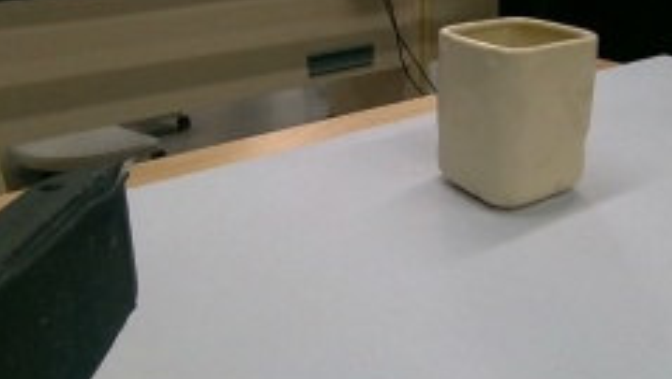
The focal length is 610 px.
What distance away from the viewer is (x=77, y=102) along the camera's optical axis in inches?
55.40

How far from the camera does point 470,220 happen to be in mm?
386

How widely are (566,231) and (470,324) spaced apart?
11.0 cm

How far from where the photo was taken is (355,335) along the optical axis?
0.29 metres

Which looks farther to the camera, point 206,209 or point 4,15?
point 4,15

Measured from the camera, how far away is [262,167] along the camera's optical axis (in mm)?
476

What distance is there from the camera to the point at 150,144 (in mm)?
1946

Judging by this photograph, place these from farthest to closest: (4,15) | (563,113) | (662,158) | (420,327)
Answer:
(4,15), (662,158), (563,113), (420,327)

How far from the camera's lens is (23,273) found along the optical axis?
66mm

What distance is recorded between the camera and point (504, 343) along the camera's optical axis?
0.28 meters

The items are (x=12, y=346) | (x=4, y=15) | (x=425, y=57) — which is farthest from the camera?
(x=425, y=57)

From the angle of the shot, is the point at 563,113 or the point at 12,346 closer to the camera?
the point at 12,346

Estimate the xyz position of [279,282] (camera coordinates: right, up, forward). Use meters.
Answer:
(-0.030, -0.050, 0.337)

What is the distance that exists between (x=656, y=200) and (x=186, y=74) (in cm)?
128.8

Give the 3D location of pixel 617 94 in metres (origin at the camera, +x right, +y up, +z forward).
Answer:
(0.283, 0.096, 0.596)

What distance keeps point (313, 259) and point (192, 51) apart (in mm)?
1244

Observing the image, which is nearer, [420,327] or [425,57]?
[420,327]

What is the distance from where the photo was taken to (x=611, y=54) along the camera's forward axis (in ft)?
4.31

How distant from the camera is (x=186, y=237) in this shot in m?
0.39

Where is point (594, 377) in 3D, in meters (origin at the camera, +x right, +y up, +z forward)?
(0.110, -0.080, 0.261)

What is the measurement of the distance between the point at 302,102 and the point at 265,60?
89.7 centimetres

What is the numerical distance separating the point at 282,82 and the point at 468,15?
616 mm

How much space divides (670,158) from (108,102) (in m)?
1.28
